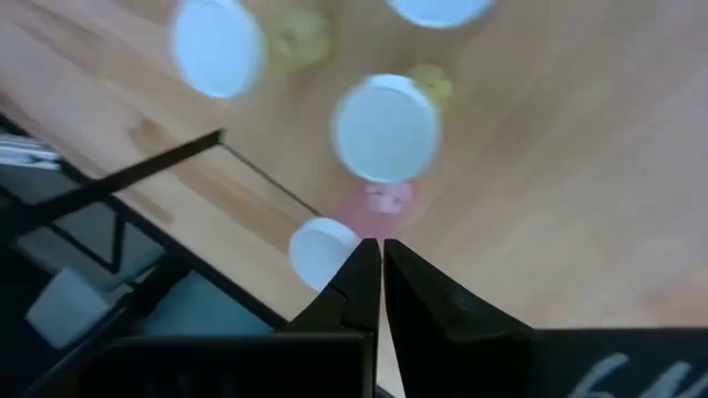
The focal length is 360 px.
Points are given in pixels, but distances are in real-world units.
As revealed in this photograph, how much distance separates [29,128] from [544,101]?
0.41 metres

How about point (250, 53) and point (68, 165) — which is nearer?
point (250, 53)

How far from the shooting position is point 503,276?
16.6 cm

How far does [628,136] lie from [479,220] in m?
0.06

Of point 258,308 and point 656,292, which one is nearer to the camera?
point 656,292

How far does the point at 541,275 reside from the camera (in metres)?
0.16

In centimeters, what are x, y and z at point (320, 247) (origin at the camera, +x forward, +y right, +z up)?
(10.6, -1.0, -1.4)

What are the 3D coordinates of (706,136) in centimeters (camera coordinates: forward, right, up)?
(11.8, 11.5, 2.0)

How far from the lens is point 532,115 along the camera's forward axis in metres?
0.13

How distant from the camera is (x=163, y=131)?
264 millimetres

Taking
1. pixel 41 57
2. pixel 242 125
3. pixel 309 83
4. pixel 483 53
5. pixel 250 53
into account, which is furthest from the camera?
pixel 41 57

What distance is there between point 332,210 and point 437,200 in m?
0.05

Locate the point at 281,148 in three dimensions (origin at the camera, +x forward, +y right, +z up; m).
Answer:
(0.178, -0.035, 0.025)

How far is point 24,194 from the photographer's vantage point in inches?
14.69

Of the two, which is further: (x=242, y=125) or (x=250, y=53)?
(x=242, y=125)

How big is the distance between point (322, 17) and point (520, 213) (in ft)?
0.37

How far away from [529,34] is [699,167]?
7.3 centimetres

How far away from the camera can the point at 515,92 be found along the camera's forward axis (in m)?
0.13

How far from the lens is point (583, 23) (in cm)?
11.6

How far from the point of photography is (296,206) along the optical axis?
0.819 ft

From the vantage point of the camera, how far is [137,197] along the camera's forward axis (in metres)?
0.31

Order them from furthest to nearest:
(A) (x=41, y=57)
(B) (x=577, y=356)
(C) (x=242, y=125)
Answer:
(A) (x=41, y=57) > (C) (x=242, y=125) > (B) (x=577, y=356)

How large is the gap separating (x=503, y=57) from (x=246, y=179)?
0.18 metres
